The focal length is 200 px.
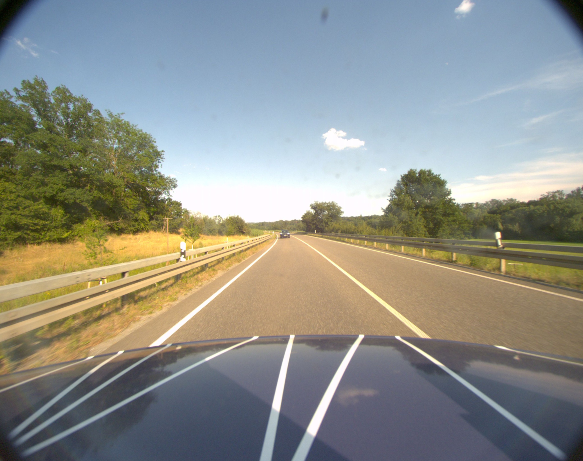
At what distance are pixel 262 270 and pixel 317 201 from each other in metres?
48.5

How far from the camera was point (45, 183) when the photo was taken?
79.1 feet

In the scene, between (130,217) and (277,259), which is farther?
(130,217)

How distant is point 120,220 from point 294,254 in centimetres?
3662

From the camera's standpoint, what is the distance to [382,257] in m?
11.1

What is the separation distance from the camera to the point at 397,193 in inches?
1971

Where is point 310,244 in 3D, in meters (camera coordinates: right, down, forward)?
(1.91, 1.29, 21.90)

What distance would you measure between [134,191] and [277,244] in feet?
125

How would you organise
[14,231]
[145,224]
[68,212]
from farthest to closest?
[145,224] → [68,212] → [14,231]

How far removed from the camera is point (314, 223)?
5613 cm

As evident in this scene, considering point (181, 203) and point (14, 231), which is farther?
point (181, 203)

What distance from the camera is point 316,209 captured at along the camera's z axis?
2242 inches

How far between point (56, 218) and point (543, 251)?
132 ft

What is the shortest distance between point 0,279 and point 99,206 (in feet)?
74.0

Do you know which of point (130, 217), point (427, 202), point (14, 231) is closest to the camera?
point (14, 231)

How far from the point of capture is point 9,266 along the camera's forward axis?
56.5ft

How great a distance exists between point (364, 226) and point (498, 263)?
949 inches

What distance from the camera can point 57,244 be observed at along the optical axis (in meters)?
25.1

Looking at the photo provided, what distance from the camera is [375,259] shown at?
10.5m

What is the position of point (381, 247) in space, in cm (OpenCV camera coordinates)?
(721, 122, 1655)

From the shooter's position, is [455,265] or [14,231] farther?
[14,231]

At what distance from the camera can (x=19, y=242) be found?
22635 mm

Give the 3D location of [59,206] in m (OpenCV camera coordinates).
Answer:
(-31.04, -3.43, 27.29)
